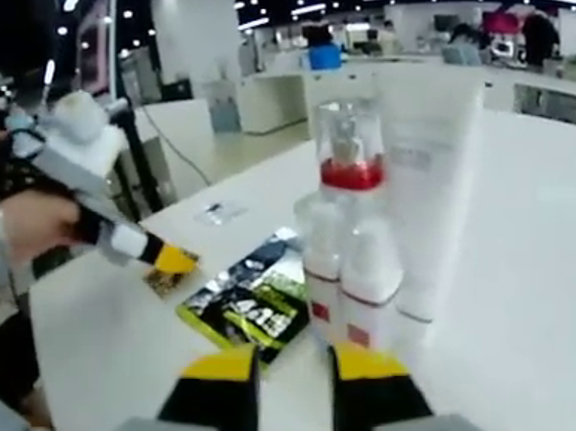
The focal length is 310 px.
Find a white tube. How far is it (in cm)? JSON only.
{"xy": [432, 103], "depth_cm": 13.2}
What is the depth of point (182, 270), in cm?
29.0
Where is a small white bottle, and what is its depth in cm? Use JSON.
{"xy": [372, 270], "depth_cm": 14.8}
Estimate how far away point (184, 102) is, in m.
1.95
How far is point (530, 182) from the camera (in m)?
0.42
